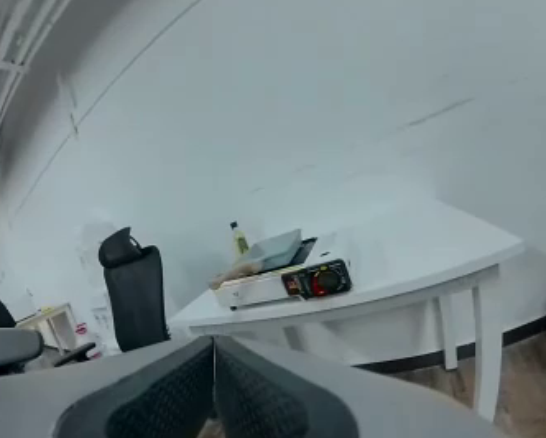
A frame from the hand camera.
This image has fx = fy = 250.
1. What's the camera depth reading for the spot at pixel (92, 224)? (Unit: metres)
1.51 metres
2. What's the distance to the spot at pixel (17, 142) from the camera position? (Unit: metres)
1.98 metres
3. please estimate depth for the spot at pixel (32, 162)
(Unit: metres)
1.91 metres
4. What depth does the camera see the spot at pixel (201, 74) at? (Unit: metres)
1.16 metres
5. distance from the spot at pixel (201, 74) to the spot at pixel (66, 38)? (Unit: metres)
1.67 metres
